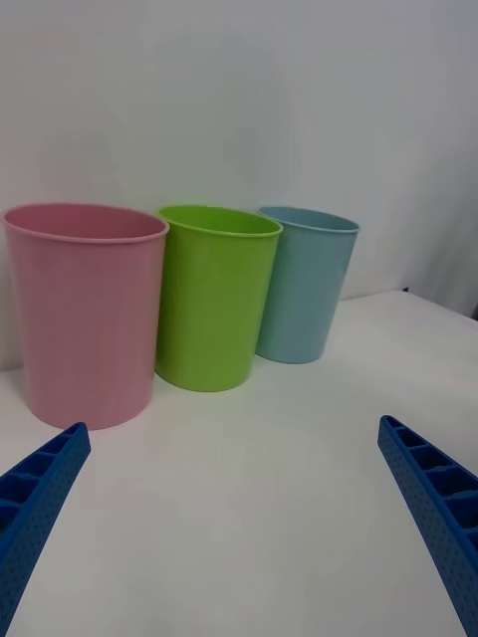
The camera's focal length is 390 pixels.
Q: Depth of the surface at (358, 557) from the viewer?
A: 34.0cm
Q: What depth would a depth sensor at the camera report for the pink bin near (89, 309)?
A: 37.8cm
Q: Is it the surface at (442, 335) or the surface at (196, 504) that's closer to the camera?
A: the surface at (196, 504)
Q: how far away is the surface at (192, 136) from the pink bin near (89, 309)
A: 30.6cm
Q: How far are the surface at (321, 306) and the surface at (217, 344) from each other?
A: 18.7cm
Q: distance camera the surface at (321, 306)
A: 60.0cm
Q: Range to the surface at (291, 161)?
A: 66.7cm
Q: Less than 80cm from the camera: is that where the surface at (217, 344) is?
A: yes
